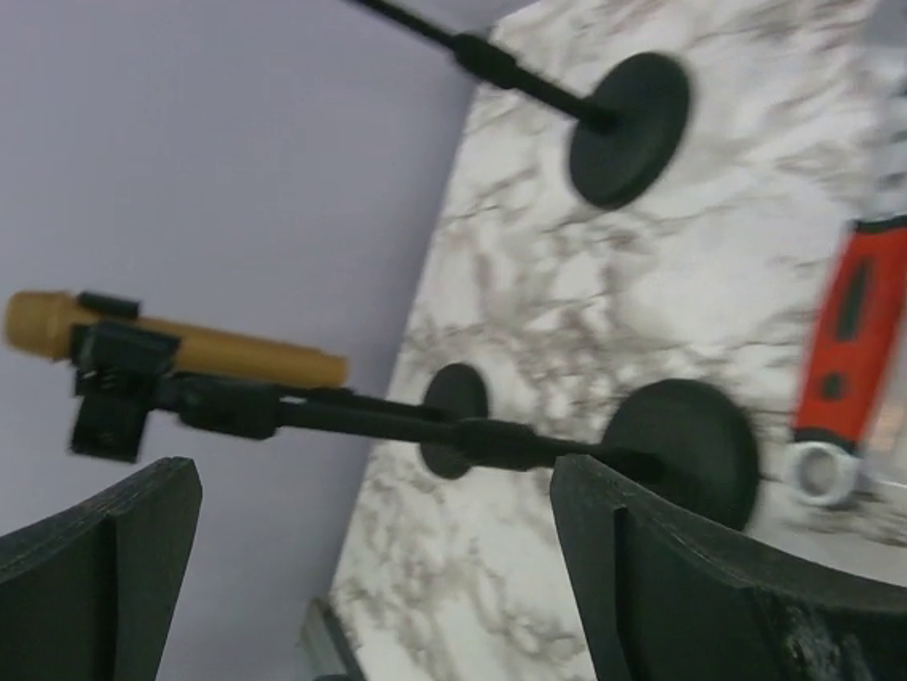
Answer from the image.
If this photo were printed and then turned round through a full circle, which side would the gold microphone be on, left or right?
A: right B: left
B
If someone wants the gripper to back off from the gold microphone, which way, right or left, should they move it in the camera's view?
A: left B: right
B
